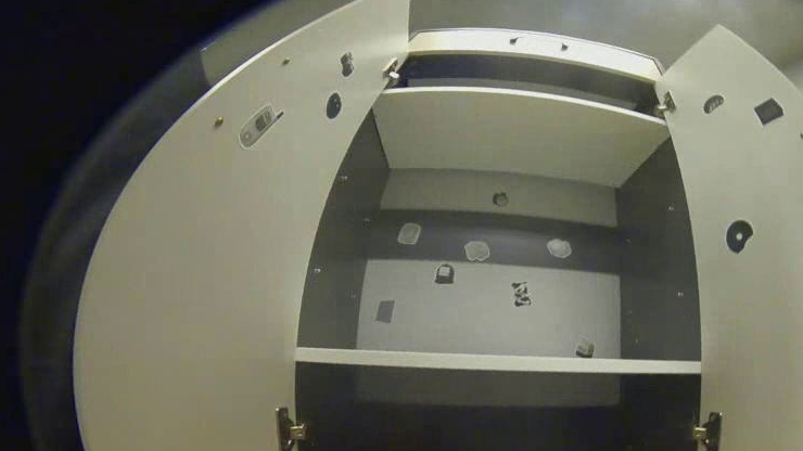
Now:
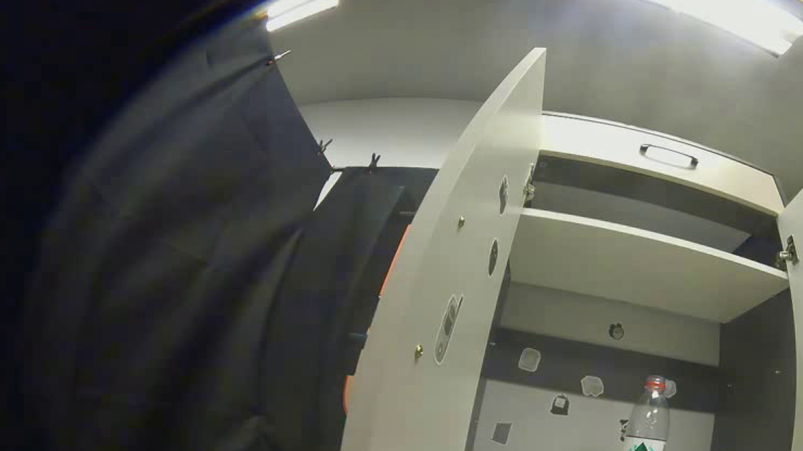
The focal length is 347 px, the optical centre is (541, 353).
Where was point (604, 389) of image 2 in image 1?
[491, 253]
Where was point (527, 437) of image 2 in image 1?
[413, 312]
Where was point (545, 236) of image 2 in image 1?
[411, 111]
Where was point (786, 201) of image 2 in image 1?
[663, 70]
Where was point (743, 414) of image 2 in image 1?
[647, 267]
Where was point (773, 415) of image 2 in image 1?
[674, 252]
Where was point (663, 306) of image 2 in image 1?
[548, 173]
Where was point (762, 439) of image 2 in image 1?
[668, 281]
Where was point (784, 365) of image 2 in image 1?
[676, 200]
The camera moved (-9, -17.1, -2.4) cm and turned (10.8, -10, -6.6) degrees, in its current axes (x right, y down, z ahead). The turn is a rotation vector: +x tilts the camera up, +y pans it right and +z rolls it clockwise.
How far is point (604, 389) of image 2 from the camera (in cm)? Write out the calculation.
In image 1: (491, 253)
Lens distortion: too large to triangulate
Depth ~ 67.5 cm
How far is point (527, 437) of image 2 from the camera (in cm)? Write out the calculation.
In image 1: (413, 312)
Lens distortion: too large to triangulate
Depth ~ 65.0 cm
